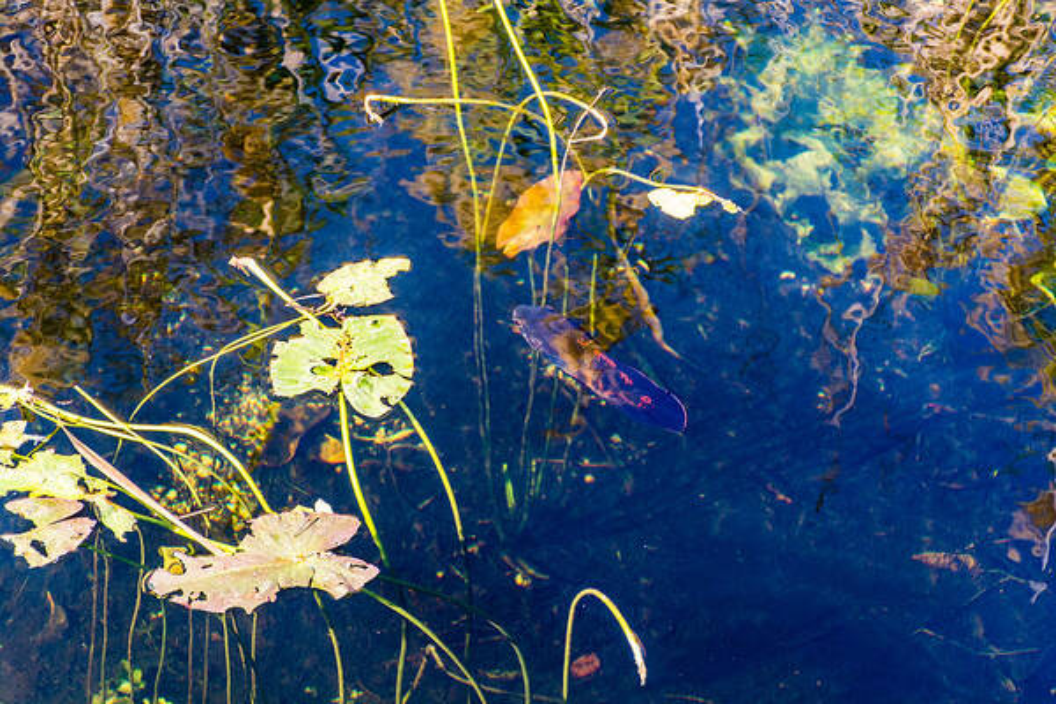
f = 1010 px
the orange leaf at pixel (539, 215) width, estimated (cm) = 7
measured depth of the orange leaf at pixel (539, 215) (cm) = 115
